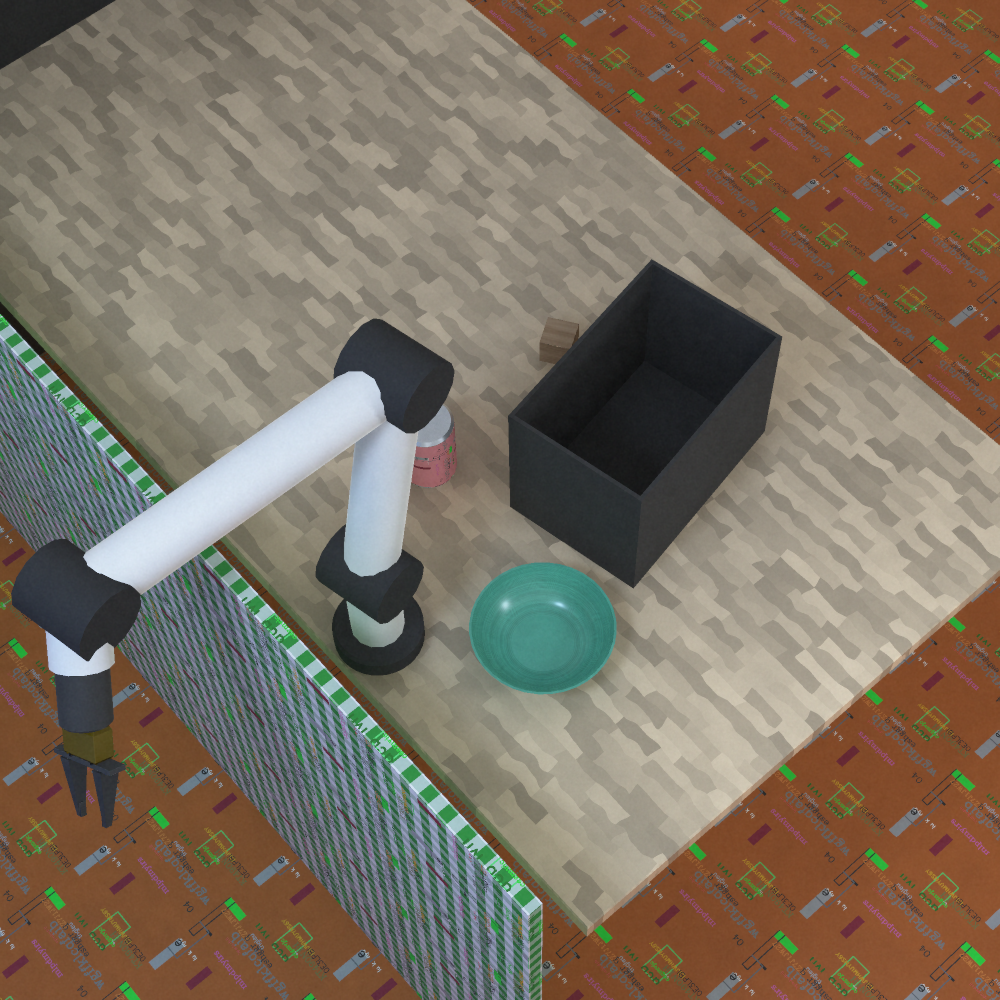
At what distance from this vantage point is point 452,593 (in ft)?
8.198

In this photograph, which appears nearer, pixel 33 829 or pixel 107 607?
pixel 107 607

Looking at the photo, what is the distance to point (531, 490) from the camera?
8.149ft

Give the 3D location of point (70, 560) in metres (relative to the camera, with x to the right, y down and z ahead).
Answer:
(-0.432, 0.061, 1.959)

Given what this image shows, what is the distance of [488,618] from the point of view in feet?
8.050

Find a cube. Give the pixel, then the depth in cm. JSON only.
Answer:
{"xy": [557, 339], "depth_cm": 264.4}

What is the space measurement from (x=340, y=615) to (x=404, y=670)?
0.106 metres

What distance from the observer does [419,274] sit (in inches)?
108.63

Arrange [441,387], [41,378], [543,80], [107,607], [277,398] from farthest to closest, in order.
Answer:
[543,80], [277,398], [41,378], [441,387], [107,607]

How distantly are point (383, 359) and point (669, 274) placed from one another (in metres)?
0.575

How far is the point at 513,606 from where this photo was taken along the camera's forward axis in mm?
2474

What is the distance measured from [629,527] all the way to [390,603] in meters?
0.311

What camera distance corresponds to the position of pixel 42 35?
2.983 metres

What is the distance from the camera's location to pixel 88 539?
109.43 inches

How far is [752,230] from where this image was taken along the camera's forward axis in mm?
3626

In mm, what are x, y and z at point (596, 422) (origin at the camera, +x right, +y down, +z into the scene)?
(130, -104, 2624)

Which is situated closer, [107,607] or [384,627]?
[107,607]

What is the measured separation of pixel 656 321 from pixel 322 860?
93.6 cm
